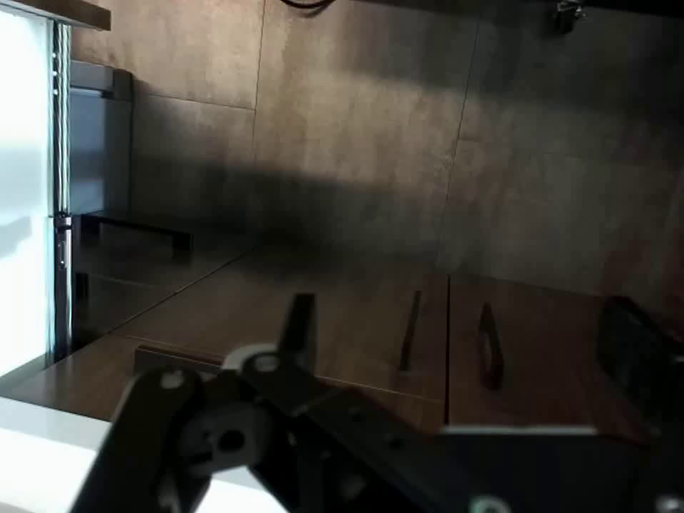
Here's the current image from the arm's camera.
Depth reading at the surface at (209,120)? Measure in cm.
105.7 centimeters
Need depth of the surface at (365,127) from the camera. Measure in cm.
100.8 centimeters
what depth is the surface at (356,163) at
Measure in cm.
102.5 centimeters
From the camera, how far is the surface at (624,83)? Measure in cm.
91.7 centimeters
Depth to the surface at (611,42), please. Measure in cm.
90.9 centimeters
